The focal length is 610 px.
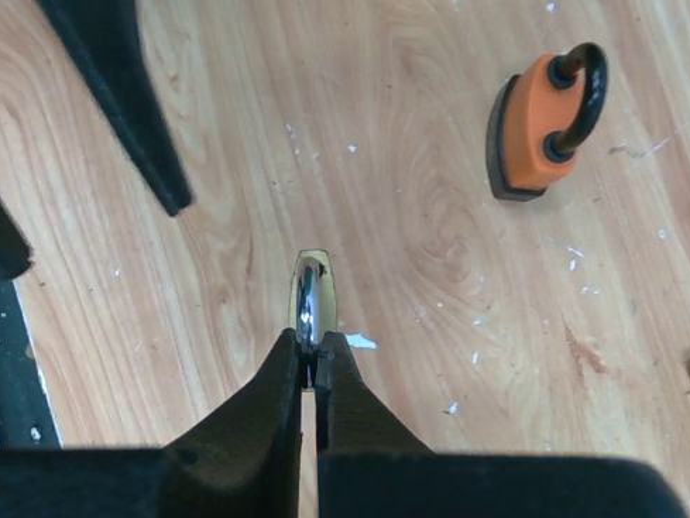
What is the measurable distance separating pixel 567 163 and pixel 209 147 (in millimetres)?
132

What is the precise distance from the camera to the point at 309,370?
0.117m

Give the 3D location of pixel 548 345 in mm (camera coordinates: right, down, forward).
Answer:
(80, 34, 240)

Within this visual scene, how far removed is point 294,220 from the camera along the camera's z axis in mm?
237

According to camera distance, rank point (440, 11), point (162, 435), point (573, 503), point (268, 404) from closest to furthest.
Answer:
point (573, 503) → point (268, 404) → point (162, 435) → point (440, 11)

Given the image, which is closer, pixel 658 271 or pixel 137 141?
pixel 137 141

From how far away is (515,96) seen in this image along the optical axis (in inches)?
8.65

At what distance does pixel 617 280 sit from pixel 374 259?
0.099m

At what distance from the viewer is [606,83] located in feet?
0.573

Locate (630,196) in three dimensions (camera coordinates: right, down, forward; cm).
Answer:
(11.6, -2.5, 24.7)

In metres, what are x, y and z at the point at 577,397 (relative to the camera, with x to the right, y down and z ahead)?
(0.092, 0.055, 0.239)

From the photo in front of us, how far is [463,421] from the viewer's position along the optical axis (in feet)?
0.771

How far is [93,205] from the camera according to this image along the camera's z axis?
23.2cm

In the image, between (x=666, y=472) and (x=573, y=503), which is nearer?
(x=573, y=503)

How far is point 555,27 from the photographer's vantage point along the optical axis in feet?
0.822

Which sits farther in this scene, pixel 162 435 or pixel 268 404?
pixel 162 435

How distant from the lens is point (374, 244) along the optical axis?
0.238m

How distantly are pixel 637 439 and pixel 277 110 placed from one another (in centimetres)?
19.3

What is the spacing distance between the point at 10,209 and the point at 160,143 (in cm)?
15.9

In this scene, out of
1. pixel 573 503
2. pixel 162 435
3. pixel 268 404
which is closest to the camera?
pixel 573 503

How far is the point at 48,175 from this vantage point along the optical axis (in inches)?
9.11

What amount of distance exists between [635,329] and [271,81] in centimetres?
17.6

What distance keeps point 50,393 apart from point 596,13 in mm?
265
